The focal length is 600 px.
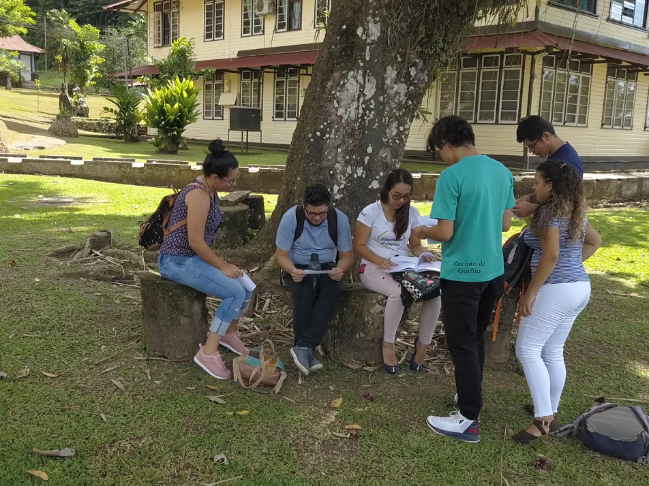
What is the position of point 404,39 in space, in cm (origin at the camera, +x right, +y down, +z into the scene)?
(62, -157, 462)

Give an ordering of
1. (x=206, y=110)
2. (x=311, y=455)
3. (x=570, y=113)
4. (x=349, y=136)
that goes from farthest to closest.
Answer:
1. (x=206, y=110)
2. (x=570, y=113)
3. (x=349, y=136)
4. (x=311, y=455)

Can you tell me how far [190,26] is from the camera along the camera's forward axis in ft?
86.7

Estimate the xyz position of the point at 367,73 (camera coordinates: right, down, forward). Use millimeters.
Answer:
(332, -1322, 4687)

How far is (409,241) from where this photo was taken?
4053 mm

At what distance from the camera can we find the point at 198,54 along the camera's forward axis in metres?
26.2

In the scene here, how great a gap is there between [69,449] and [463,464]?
6.34 feet

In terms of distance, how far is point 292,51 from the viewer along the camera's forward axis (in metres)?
21.9

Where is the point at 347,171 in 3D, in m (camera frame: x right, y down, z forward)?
(0.18, -0.57, 4.82)

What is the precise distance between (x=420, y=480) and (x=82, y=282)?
3630 mm

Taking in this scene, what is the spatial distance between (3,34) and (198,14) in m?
19.0

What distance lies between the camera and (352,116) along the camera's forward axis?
15.6ft

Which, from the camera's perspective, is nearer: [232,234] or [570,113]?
[232,234]

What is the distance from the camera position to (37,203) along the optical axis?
917 centimetres

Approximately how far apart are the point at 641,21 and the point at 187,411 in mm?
22672

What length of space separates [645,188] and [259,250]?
1068 centimetres

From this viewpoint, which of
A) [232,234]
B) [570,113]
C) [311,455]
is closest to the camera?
[311,455]

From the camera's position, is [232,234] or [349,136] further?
[232,234]

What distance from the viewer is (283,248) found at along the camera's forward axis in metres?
3.96

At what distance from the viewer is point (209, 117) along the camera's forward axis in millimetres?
25747

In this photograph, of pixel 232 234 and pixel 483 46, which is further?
pixel 483 46

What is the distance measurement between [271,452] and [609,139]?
20.2 meters

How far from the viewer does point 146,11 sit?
94.8 ft
